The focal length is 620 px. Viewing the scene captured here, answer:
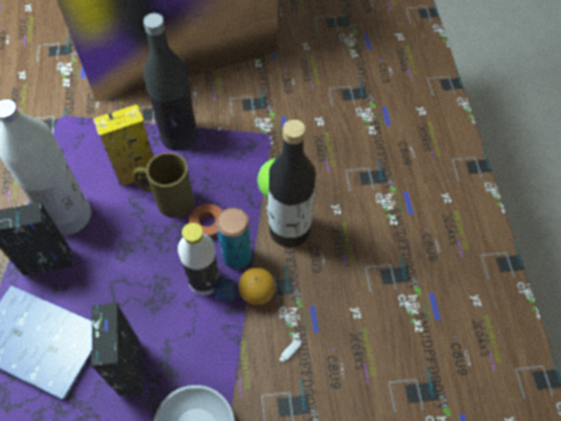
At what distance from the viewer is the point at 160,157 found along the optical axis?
3.600ft

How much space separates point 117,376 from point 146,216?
0.35m

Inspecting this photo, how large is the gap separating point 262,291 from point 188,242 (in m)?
0.17

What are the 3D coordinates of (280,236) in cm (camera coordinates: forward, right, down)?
(109.9, 0.0, 4.6)

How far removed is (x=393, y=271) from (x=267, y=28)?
0.57 meters

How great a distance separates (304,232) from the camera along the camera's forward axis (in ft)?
3.60

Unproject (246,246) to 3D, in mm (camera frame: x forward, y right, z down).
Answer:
(1043, -57, 61)

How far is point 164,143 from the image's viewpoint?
122.5 cm

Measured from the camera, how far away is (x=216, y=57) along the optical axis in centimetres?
131.4

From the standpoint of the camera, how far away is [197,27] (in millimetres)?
1228

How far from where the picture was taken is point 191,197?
3.741ft

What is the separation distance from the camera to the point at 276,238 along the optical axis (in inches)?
43.90

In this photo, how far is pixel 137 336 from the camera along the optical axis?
39.82 inches

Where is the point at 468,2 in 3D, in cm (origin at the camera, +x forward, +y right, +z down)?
(242.8, 70.8, -78.6)

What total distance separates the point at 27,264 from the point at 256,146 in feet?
1.60

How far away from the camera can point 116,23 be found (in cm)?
114.9

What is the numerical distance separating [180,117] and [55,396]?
0.54 metres
